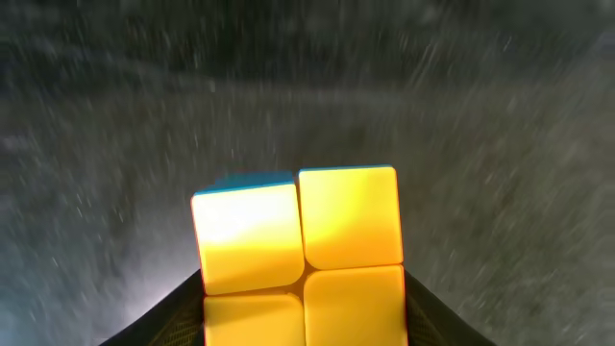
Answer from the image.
Seen from the camera, the point at x=342, y=51 lies at a depth of 8.1 inches.
Given the cube puzzle near x=300, y=247 and the point at x=479, y=93, the farther one from the lens is the point at x=479, y=93.
The picture puts the point at x=448, y=259 at a depth of 7.6 inches.
Measured from the camera, the farther of the point at x=319, y=228 and the point at x=572, y=188 is the point at x=572, y=188.
Measured point to point, the point at x=378, y=67 and the point at x=172, y=287 are 7.4 inches apart.
The depth of the point at x=378, y=67 is 8.1 inches.
From the lens, the point at x=172, y=287 is about 7.3 inches away.
As the crow flies, the point at x=479, y=93 to the cube puzzle near x=300, y=247 is 7.4 inches.
